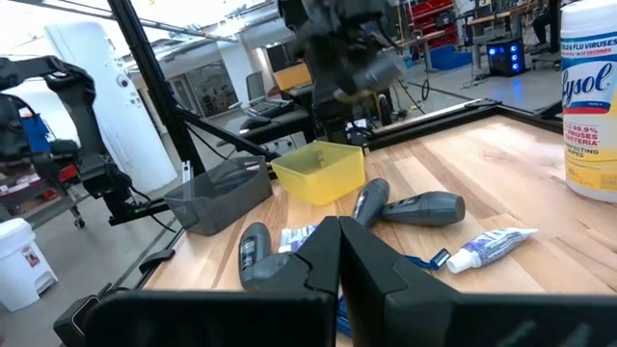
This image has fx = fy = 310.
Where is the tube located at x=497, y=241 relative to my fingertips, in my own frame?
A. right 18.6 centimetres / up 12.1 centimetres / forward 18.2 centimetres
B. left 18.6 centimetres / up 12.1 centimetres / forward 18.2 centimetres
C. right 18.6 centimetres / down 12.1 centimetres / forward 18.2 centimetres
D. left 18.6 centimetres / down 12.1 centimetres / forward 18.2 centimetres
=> C
